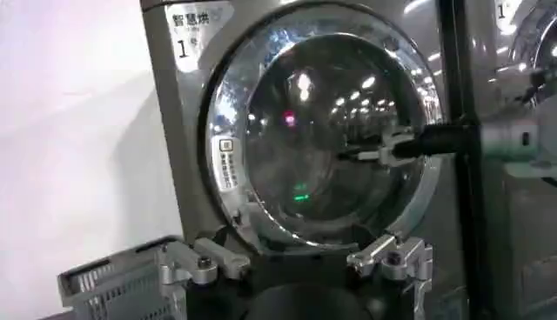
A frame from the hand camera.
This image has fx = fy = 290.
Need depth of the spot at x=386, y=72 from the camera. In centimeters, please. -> Somewhere near 65.5 centimeters.
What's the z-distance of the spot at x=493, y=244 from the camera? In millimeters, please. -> Maybe 815 millimeters.
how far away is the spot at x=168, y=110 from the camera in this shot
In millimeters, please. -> It's about 556 millimeters away.
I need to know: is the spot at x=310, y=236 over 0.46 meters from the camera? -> yes
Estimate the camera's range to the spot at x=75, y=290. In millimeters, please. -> About 1117 millimeters.
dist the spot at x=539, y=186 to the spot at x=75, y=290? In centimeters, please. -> It's about 162.3 centimeters.
